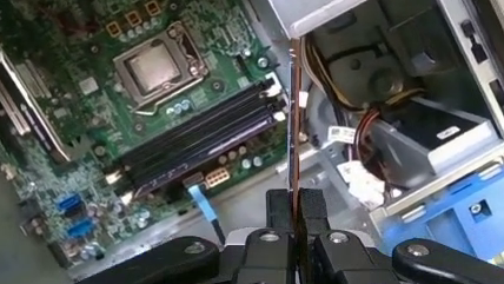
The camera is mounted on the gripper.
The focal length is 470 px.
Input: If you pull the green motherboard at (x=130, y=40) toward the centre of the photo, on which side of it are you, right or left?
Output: right
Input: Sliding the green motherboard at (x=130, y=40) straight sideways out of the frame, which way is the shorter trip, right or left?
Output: left
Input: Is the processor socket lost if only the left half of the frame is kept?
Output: no
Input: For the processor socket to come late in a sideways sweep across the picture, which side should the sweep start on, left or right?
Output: right
